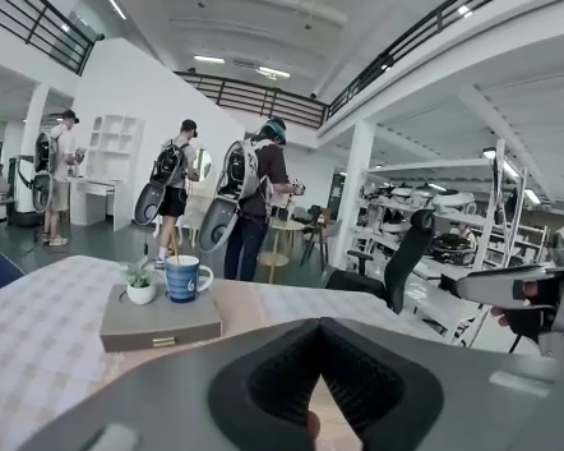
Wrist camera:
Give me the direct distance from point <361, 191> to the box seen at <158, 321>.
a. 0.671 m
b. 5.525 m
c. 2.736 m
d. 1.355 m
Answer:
c.
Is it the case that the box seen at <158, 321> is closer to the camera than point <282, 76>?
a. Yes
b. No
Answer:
a.
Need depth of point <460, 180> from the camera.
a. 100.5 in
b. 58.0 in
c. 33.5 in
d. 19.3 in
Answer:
b.
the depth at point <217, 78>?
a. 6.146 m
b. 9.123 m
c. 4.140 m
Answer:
c.
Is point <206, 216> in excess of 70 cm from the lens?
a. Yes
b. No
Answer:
a.
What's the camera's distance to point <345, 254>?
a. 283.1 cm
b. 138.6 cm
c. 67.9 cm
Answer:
a.
